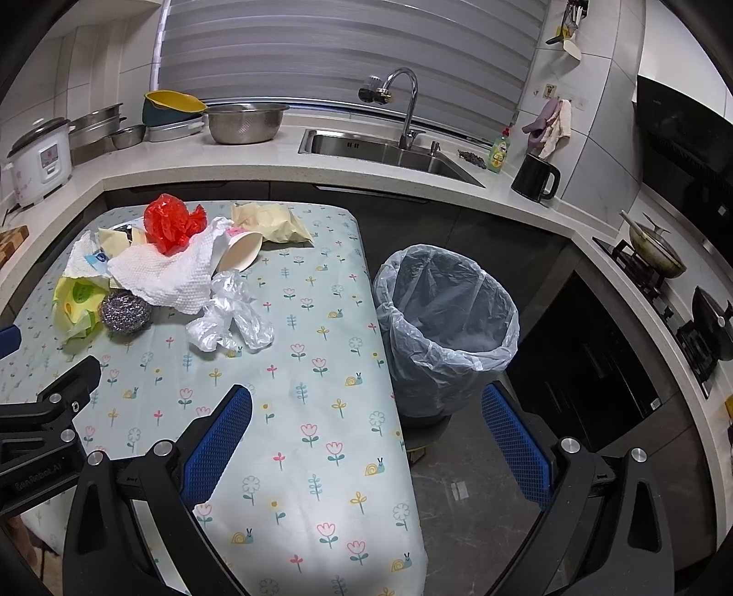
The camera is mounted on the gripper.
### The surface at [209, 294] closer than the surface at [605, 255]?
Yes

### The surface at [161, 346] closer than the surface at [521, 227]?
Yes

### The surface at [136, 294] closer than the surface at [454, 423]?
Yes

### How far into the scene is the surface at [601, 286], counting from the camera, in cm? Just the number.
71.4

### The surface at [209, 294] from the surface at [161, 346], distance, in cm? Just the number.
8.9

